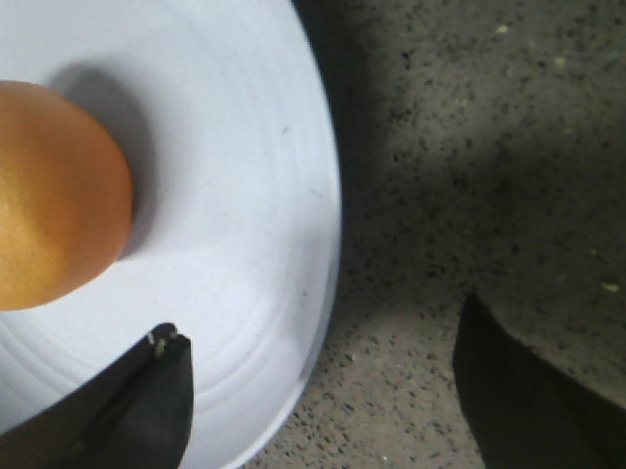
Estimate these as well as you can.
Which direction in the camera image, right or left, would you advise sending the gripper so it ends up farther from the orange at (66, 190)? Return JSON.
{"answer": "right"}
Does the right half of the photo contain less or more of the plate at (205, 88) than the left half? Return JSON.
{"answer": "less"}
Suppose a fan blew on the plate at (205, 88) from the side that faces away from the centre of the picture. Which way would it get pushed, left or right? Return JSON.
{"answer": "right"}
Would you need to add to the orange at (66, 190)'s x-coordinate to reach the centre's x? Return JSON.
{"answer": "yes"}
